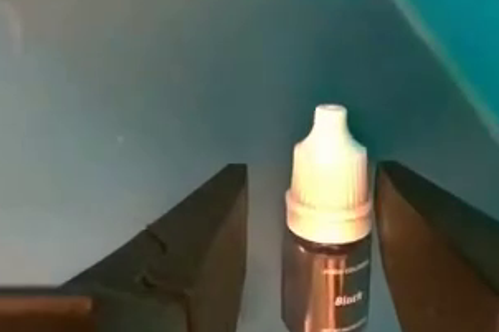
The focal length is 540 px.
1. Is the white cap at (326,197) thinner than 3 centimeters across?
1) Yes 2) No
1
2. Identify the direction, left or right, in which the small bottle at (326,246) must move to be horizontally centred in the picture.
1) left 2) right
1
3. Is it left or right that the white cap at (326,197) needs to move in order to be horizontally centred in the image?
1) left 2) right
1
